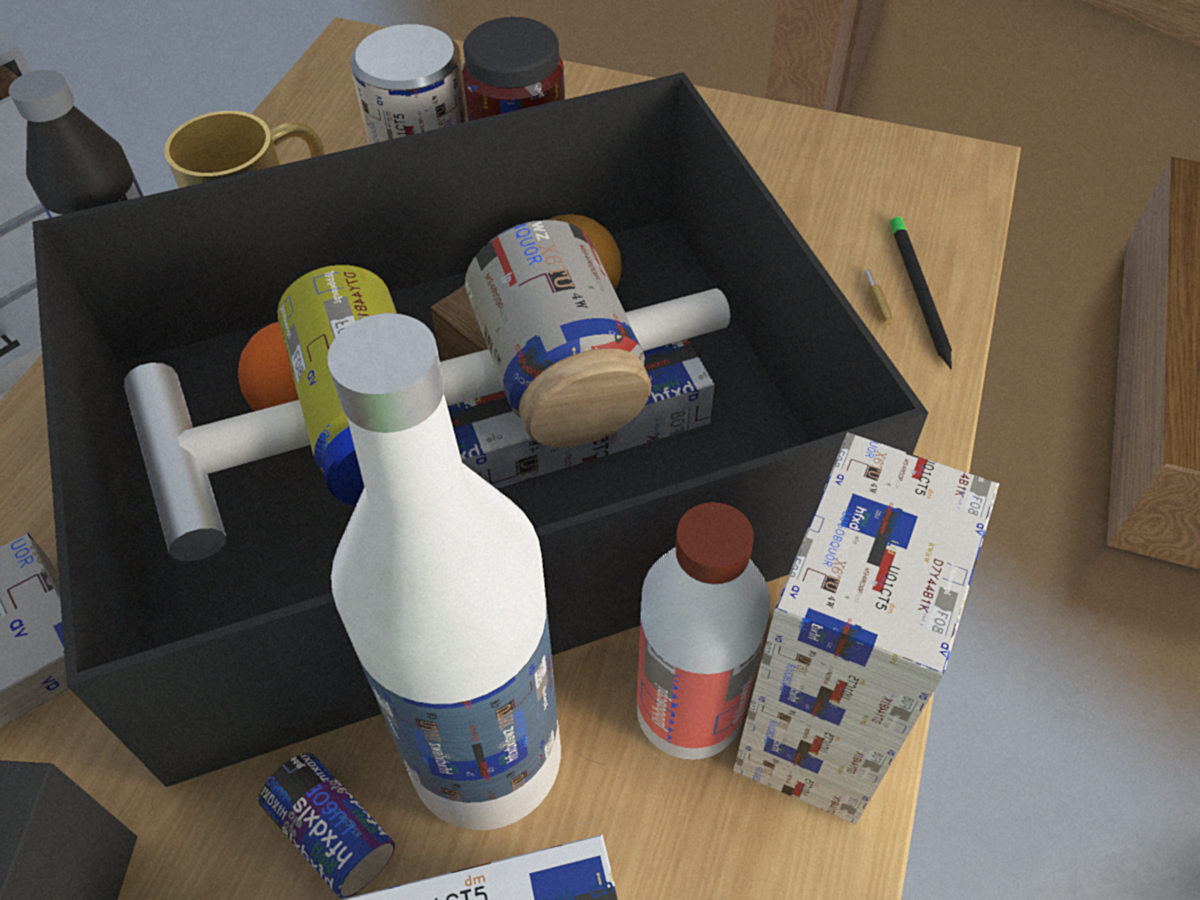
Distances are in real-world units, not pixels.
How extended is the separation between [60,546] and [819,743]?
345 mm

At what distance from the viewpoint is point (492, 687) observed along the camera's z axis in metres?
0.393

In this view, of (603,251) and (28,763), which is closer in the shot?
(28,763)

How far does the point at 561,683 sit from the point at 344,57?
60.4 cm

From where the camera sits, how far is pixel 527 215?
719 millimetres

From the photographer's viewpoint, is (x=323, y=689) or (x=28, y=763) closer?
(x=28, y=763)

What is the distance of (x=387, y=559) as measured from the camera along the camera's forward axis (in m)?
0.344

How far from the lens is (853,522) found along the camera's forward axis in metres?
0.415

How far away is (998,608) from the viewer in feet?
5.313

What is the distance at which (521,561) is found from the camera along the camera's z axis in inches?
14.65

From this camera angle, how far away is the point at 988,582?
164.7 centimetres

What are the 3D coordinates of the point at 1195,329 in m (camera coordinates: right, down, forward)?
(0.934, -0.189, 1.663)

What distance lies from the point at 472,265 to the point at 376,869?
0.314 metres

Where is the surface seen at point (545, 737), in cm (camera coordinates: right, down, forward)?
(-2.4, 12.8, 47.3)

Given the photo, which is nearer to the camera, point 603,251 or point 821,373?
point 821,373

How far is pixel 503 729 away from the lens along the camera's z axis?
0.426 m

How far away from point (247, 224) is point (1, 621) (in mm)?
264
